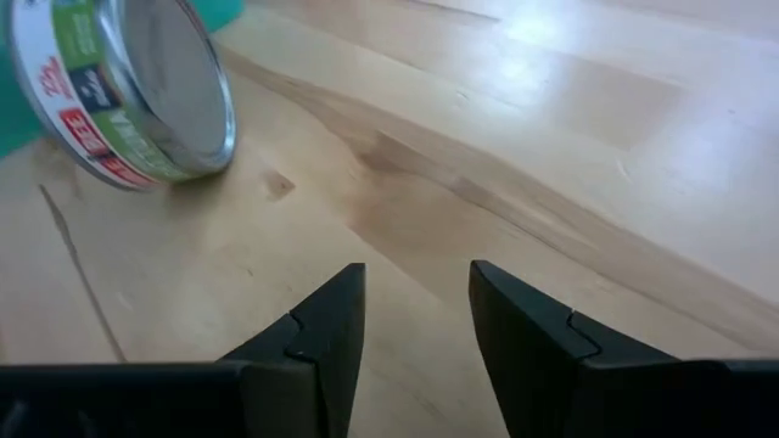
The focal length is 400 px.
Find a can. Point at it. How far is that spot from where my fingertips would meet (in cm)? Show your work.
Where the fingertips would meet: pixel (425, 283), depth: about 10.9 cm
Can: pixel (123, 78), depth: about 12.1 cm
Forward = object depth - fingertip depth = 12.1 - 10.9 = 1.2 cm
Right of the fingertips: about -9.2 cm
Down from the fingertips: about -6.1 cm
Straight-line distance = sqrt(forward^2 + right^2 + down^2) = sqrt(1.2^2 + (-9.2)^2 + (-6.1)^2) = 11.1 cm
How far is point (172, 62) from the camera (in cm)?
15.0
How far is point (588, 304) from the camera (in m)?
0.113
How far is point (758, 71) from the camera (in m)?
0.154
